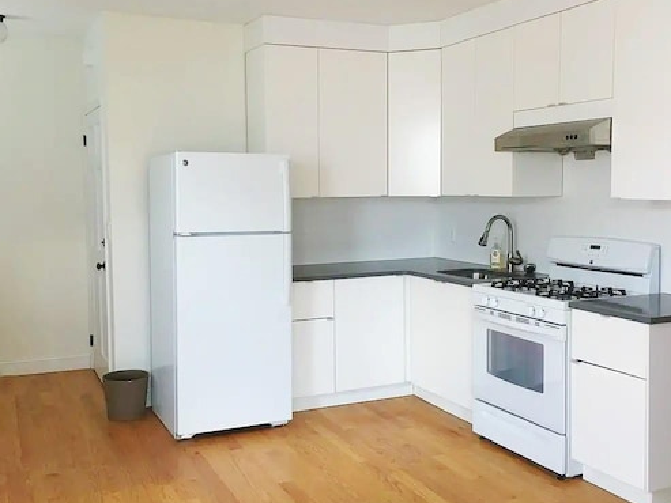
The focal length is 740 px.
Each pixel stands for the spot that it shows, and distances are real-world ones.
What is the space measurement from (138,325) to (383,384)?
1650 mm

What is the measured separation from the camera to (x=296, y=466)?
150 inches

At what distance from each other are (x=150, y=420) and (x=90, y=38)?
261 cm

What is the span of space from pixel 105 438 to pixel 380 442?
1568 mm

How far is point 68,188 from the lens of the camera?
5591mm

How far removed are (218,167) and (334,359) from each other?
1477 millimetres

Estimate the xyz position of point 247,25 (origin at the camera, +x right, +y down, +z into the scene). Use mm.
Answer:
(-586, -1501, 4836)

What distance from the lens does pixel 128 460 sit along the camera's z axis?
390cm

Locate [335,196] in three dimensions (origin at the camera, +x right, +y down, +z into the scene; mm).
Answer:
(0, -369, 4911)

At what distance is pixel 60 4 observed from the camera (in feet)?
14.2

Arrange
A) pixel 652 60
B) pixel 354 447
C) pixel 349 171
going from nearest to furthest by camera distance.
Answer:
1. pixel 652 60
2. pixel 354 447
3. pixel 349 171

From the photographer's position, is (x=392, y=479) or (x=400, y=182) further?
(x=400, y=182)

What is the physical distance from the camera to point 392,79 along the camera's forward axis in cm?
495

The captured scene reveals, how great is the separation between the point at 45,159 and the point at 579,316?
401 centimetres

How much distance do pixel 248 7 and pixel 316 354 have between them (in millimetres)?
2178

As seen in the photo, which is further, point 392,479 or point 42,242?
point 42,242

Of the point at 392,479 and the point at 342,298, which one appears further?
the point at 342,298

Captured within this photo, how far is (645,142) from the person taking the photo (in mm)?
3400

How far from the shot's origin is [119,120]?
15.0ft

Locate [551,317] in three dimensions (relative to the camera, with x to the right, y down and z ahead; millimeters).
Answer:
(1060, 323, 3629)

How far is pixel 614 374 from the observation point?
3341 millimetres

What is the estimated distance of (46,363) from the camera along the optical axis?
5.62m

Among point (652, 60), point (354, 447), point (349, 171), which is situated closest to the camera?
point (652, 60)
